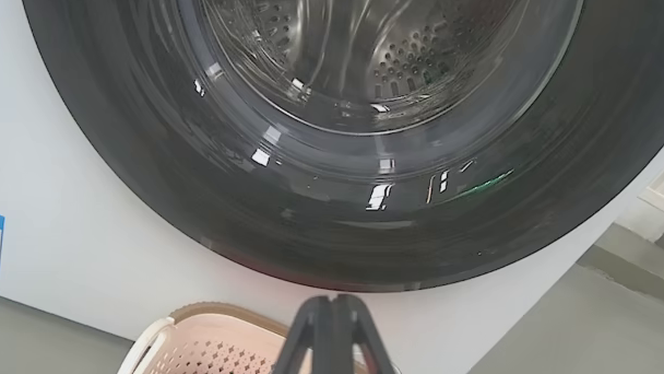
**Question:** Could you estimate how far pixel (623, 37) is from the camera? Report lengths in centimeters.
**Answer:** Its depth is about 38.0 cm.

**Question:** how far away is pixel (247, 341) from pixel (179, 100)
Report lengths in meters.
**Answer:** roughly 0.257 m

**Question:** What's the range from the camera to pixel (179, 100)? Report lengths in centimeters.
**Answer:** I'd estimate 42.7 cm.

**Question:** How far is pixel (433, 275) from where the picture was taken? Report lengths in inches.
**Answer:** Depth: 18.2 in.

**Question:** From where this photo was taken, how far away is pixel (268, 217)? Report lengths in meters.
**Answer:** Roughly 0.456 m from the viewpoint.

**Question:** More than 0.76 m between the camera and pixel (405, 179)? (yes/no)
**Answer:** no

